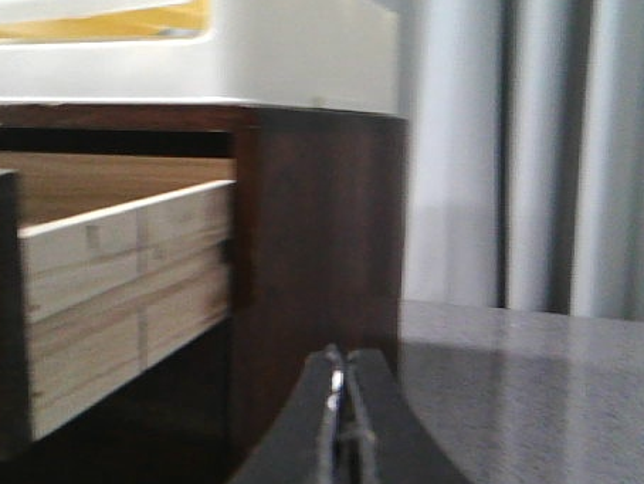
Question: In this picture, how far from the camera is the point at column 142, row 300 in cm? Format: JSON
Answer: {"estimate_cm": 25.2}

Question: Estimate the distance between the camera and the point at column 314, row 202. Report lengths in cm. Format: JSON
Answer: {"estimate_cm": 36.0}

Question: Quick one: depth of the point at column 602, row 132 in cm? Format: JSON
Answer: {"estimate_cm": 71.0}

Question: Range to the point at column 541, row 442 in cm? Format: JSON
Answer: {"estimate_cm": 45.2}

Question: distance camera the point at column 444, row 443
Report lengths in cm. Format: JSON
Answer: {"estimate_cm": 45.0}

Question: What is the distance between the point at column 142, row 300 and the point at column 573, row 222, measured point to point in cm? Format: JSON
Answer: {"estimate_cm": 61.0}

Question: What depth does the camera see the point at column 267, row 317 at in cm? Format: JSON
Answer: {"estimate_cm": 32.3}

